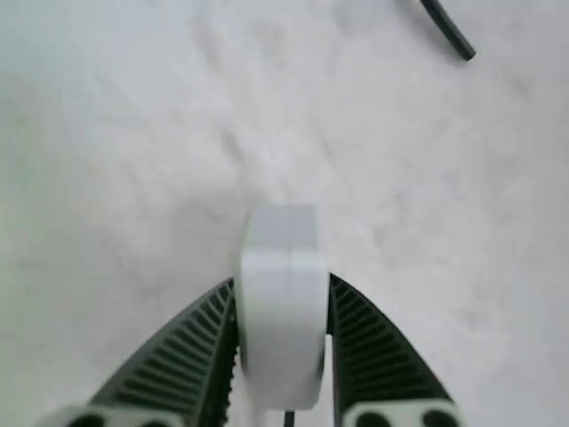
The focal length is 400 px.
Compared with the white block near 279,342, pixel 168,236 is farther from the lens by 2.7 cm.
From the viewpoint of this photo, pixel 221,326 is 10.1 cm away.
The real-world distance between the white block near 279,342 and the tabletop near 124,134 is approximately 7.7 cm.
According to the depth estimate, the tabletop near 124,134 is 12.4 cm from the camera.
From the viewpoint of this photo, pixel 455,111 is 11.6 cm away.
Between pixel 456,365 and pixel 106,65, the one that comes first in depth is pixel 106,65.
